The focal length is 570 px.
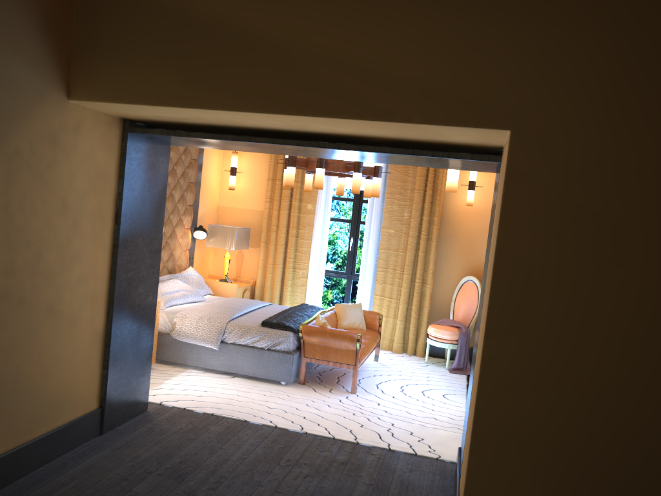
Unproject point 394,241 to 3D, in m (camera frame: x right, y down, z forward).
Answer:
(0.85, -0.25, 7.60)

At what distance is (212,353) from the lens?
574cm

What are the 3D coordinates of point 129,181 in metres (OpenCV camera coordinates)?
(-1.39, -0.54, 3.95)

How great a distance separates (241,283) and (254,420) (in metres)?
3.62

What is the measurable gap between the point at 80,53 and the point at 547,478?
11.2 ft

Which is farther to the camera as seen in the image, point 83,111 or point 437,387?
point 437,387

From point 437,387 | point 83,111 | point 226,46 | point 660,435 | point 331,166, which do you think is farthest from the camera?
point 437,387

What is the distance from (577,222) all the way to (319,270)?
5.37m

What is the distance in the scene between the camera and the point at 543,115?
2.74m

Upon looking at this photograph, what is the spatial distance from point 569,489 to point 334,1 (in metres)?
2.71

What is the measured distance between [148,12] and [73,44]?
0.51 metres

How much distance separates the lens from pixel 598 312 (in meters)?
2.72

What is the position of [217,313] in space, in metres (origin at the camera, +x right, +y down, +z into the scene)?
(-1.18, 0.56, 5.96)

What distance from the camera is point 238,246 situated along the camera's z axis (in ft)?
25.0

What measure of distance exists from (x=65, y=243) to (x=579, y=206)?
289 cm

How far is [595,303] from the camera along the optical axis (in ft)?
8.93

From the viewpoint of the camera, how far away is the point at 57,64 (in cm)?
322

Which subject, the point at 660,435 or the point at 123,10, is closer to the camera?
the point at 660,435

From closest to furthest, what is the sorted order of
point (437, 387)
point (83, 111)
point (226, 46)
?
point (226, 46), point (83, 111), point (437, 387)

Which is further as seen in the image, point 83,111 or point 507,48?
point 83,111

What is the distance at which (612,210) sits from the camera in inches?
106

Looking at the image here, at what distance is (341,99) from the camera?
2.96 meters

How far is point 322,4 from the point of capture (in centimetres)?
296
